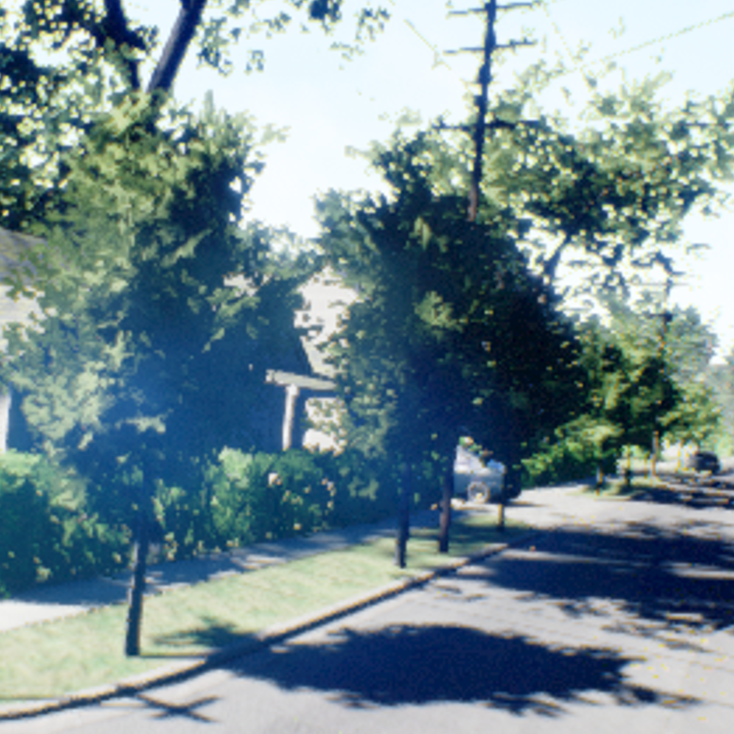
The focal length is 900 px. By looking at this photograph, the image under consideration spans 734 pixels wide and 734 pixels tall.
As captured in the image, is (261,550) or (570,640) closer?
(570,640)

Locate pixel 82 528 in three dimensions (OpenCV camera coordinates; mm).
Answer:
(-4546, 2546, 13676)

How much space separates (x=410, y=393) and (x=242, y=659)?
631cm

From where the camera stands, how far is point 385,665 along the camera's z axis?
36.1ft

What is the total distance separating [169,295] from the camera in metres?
8.77

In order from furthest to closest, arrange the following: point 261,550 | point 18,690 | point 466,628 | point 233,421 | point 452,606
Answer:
point 261,550 → point 452,606 → point 466,628 → point 233,421 → point 18,690

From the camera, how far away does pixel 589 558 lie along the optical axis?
852 inches

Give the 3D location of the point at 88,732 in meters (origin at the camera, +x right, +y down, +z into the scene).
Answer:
(-2.46, 3.18, 7.59)

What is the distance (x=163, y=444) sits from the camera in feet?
28.5

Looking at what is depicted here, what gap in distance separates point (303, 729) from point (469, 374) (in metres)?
8.31

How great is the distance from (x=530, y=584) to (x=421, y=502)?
857 cm

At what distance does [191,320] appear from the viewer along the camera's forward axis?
9.74 metres

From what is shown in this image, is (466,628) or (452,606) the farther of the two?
(452,606)

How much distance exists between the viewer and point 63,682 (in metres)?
8.46

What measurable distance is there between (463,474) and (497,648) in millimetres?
18428

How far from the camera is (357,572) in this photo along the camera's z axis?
52.0ft

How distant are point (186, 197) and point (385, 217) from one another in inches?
313

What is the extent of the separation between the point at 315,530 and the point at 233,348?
36.1ft

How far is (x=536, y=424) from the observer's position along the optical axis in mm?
22795

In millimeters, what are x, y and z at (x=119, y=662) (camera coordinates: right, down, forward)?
(-2676, 3134, 9288)

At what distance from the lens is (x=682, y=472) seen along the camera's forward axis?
68.0 m

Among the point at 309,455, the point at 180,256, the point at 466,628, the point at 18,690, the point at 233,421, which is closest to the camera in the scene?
the point at 18,690
